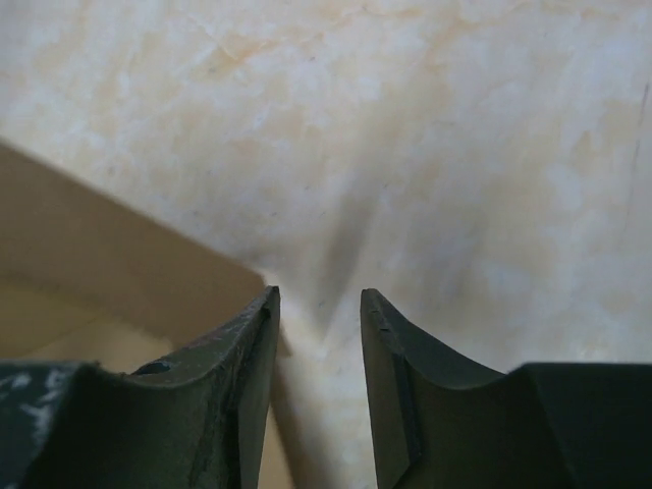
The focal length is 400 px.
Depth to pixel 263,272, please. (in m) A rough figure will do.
I'd estimate 0.26 m.
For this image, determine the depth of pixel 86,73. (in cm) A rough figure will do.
About 37 cm.
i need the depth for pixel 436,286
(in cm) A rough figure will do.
That's 22 cm.
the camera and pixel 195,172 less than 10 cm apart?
no
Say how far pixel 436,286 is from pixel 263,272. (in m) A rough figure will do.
Around 0.11 m, point to point.
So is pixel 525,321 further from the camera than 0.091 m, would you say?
yes
